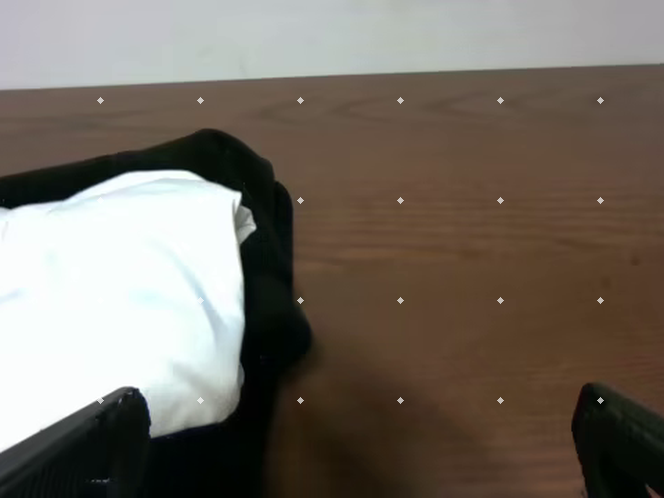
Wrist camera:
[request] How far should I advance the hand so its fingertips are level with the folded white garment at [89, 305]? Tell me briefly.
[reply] Approx. 7 cm.
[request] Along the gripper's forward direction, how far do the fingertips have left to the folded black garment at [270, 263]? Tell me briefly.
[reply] Estimated 14 cm.
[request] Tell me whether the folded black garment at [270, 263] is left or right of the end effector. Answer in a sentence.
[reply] It's left for the folded black garment at [270, 263].
